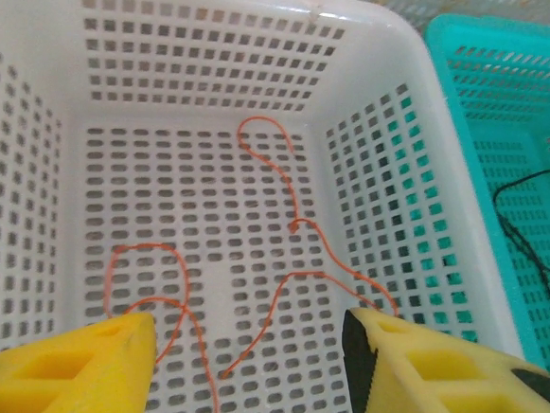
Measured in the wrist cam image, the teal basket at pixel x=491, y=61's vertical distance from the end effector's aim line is 3.6 centimeters up.
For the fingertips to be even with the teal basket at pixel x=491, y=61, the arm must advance 25.0 centimeters.
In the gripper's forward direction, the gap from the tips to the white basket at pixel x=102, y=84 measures 18.3 centimeters.
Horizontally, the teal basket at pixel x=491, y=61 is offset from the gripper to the right.
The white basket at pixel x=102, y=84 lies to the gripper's left.
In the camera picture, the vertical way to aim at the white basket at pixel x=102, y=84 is up.
